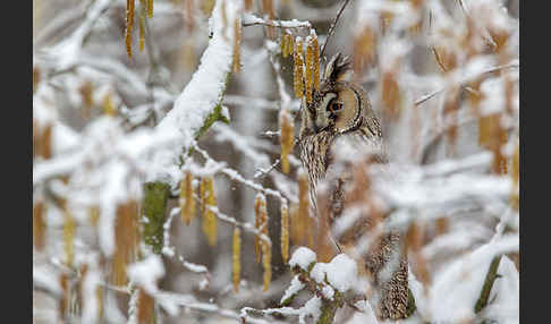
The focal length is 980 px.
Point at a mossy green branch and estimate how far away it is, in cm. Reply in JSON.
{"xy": [162, 188], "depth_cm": 120.0}
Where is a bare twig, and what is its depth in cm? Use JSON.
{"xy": [465, 81], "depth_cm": 110.4}
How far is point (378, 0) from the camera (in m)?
1.174
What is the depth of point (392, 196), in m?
1.147
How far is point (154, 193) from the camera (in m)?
1.199
